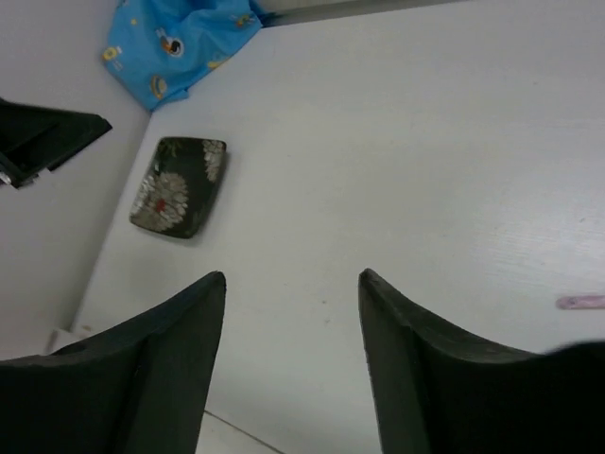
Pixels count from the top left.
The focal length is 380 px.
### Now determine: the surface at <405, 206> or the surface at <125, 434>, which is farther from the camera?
The surface at <405, 206>.

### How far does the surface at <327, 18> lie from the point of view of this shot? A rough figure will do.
68 cm.

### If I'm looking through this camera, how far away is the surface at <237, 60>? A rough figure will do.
76 cm.

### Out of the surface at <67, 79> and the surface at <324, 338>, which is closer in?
The surface at <324, 338>.

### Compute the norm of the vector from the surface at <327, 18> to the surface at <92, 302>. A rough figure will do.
71 cm.

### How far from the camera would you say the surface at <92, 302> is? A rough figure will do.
75 cm.

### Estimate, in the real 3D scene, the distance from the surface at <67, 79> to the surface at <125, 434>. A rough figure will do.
82 cm.

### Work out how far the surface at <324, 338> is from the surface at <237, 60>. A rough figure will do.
58 cm.

